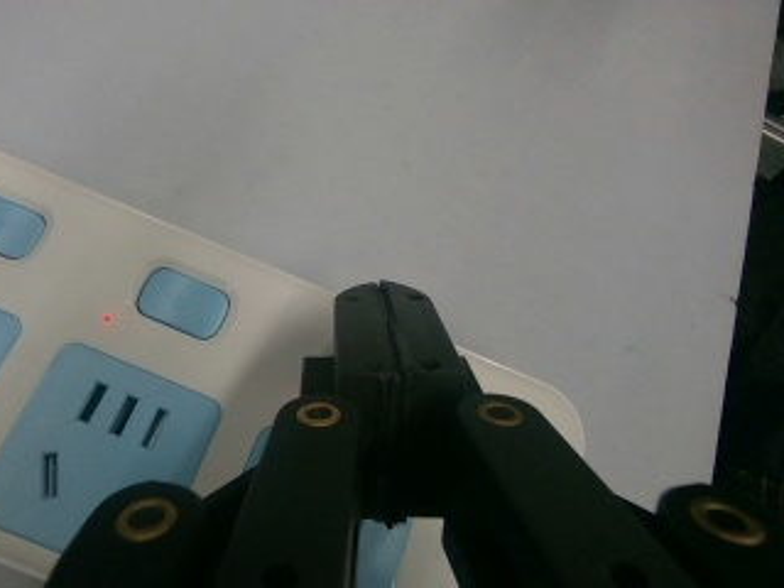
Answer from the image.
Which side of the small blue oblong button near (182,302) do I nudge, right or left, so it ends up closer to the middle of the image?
Left

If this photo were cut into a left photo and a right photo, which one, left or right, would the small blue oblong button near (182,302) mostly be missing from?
Right

